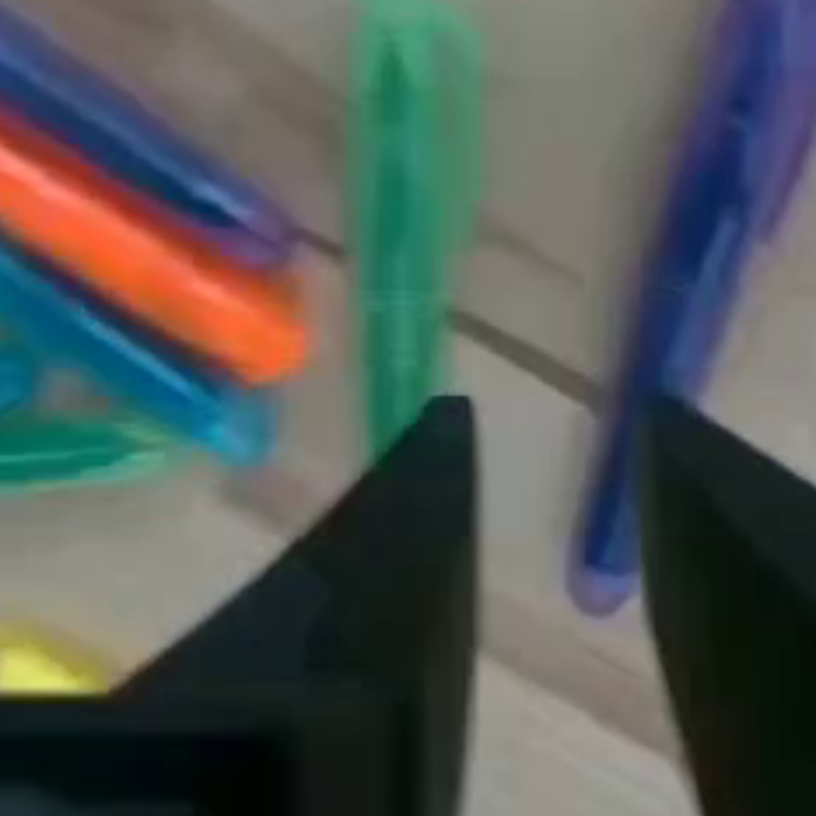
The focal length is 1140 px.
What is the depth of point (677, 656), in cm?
9.3
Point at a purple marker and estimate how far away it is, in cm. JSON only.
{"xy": [702, 271], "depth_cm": 13.6}
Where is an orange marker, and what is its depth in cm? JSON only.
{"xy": [19, 183], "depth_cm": 14.5}
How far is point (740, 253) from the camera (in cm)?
13.5
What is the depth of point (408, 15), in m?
0.135
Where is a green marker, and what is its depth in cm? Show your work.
Pixel: (400, 197)
Endpoints: (351, 217), (478, 217)
Apparent size = 478 - 351 = 127 px
True size ≈ 1.6 cm
Distance from the camera = focal length × true size / apparent size = 1140 × 1.6 / 127 = 14.4 cm
